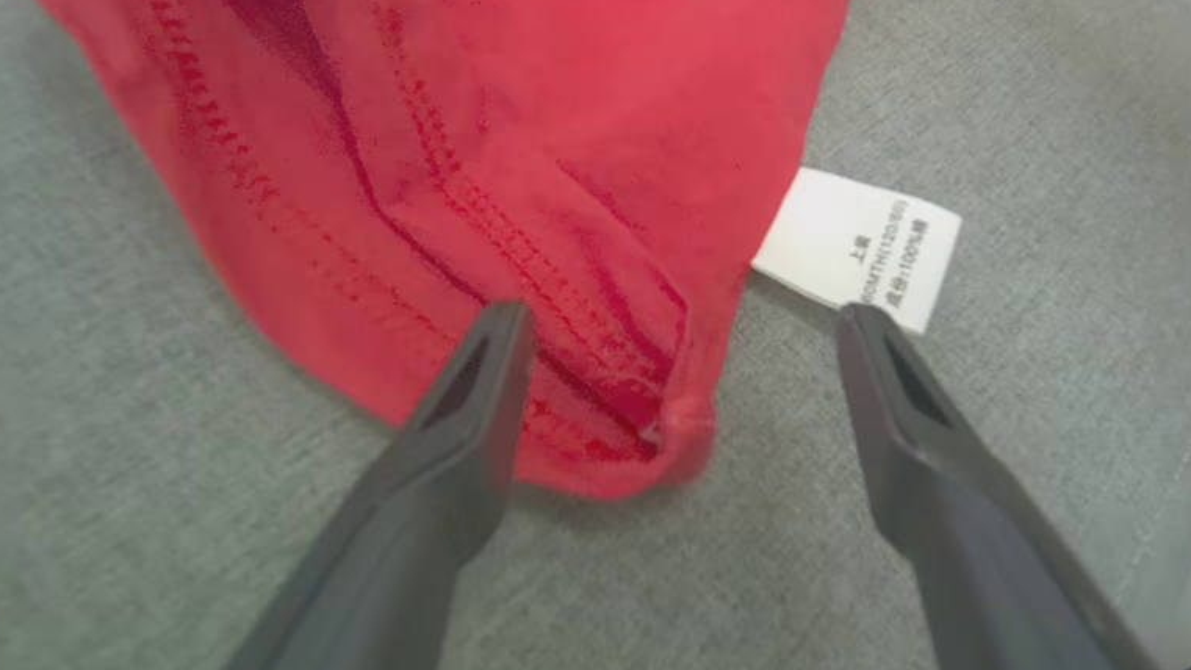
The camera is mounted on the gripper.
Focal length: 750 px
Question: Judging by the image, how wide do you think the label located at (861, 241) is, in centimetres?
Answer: 3.1 cm

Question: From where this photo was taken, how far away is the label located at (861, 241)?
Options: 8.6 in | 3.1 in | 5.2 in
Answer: 5.2 in

